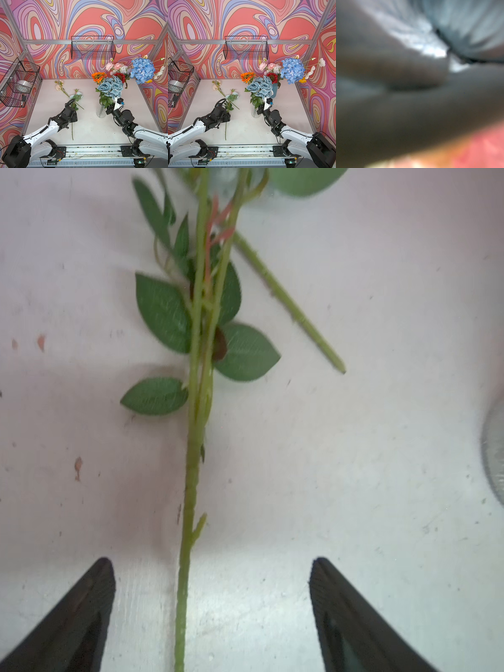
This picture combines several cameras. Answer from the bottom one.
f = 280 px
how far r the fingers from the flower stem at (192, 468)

About 62 millimetres

